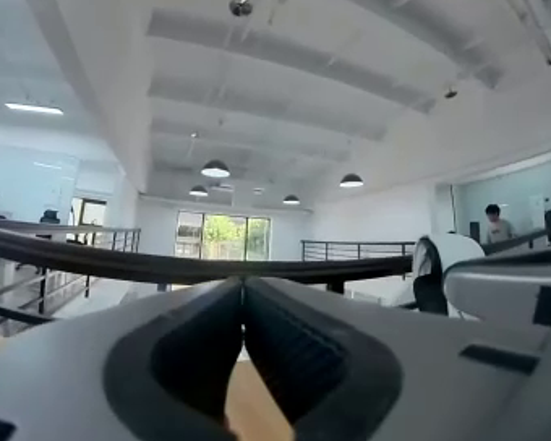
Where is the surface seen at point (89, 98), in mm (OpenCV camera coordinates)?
(-1645, -1018, 1597)

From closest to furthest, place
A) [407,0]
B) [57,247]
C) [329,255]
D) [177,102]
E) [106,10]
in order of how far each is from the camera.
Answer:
1. [57,247]
2. [106,10]
3. [407,0]
4. [177,102]
5. [329,255]

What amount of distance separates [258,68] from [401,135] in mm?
3534

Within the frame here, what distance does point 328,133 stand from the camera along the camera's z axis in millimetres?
5205

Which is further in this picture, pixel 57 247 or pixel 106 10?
pixel 106 10

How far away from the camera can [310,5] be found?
2179mm

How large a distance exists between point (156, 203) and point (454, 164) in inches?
255.75

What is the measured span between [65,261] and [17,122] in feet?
18.441

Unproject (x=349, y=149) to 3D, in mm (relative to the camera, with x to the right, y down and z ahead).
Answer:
(1910, -1722, 6002)

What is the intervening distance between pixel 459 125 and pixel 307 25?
3604 millimetres

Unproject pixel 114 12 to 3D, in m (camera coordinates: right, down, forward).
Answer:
(-1.371, -1.741, 1.312)

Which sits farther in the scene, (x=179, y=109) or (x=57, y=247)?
(x=179, y=109)

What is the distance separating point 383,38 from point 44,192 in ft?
20.806

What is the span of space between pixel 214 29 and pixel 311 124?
2.660 meters

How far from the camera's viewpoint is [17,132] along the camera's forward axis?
308.5 centimetres

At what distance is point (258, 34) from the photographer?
2677 mm

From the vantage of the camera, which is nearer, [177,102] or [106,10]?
[106,10]

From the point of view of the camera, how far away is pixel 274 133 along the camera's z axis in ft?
16.859

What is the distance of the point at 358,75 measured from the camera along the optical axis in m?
3.590

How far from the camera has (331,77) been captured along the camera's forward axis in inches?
134.18

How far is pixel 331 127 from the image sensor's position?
187.63 inches

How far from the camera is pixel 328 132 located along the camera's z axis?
5.128 metres

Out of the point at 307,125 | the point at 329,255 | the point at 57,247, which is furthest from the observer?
the point at 329,255
